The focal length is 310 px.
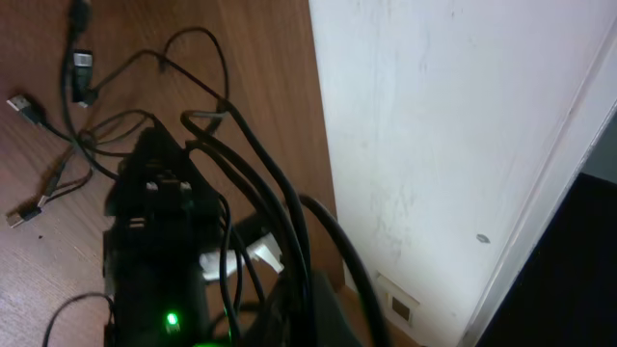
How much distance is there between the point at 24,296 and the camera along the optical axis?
0.379 metres

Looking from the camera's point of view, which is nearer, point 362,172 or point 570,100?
point 570,100

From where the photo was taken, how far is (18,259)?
14.11 inches

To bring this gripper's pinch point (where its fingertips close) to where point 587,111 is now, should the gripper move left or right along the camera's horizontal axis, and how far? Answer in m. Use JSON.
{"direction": "right", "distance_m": 0.274}

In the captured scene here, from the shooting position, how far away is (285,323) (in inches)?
2.49

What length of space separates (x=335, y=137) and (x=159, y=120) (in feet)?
1.123

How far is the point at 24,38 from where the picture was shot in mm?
285

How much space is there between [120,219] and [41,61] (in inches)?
8.81

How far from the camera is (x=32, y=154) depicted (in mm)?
325

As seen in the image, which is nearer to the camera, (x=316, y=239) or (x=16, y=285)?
(x=16, y=285)

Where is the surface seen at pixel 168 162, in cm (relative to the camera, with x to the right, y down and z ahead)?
(-10.2, -0.8, 22.6)

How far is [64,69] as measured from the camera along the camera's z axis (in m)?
0.314

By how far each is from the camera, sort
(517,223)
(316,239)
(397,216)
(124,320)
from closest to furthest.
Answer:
(124,320), (517,223), (397,216), (316,239)

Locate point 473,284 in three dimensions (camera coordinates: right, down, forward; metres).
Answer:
(0.302, 0.204, 0.571)

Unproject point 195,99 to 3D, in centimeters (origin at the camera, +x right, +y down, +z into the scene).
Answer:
(-15.5, -10.1, 42.4)

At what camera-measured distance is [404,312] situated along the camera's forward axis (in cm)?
84.0

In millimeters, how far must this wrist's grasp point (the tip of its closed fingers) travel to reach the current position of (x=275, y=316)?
30

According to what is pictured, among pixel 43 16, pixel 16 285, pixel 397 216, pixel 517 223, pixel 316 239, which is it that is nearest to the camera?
pixel 43 16

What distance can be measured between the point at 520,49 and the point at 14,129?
51.1 cm

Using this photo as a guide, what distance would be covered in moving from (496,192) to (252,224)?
347mm

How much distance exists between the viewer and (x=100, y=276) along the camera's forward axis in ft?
1.437

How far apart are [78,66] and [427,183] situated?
19.36 inches

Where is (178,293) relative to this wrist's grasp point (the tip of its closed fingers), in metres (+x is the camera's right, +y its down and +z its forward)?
(-0.079, 0.040, 0.096)

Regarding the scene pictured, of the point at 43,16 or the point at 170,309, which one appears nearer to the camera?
the point at 170,309

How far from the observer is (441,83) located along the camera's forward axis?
398 mm

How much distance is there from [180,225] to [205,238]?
1.9 cm

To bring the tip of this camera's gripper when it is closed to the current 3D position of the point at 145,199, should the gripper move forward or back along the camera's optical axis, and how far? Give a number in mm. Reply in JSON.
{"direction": "forward", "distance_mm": 104}
